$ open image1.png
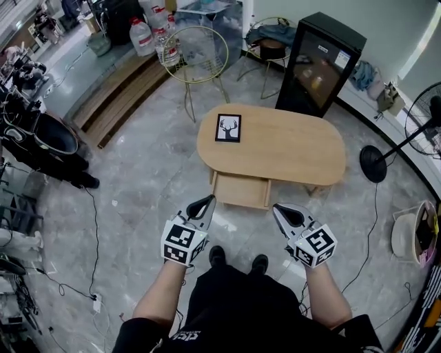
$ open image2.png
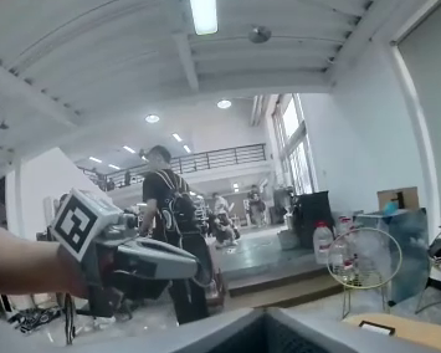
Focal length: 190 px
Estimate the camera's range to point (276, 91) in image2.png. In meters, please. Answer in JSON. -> {"value_m": 2.60}
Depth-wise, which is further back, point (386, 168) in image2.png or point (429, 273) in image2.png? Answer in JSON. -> {"value": "point (386, 168) in image2.png"}
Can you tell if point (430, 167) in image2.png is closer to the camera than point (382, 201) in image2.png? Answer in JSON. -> {"value": true}
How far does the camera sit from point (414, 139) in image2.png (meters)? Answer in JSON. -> {"value_m": 1.16}
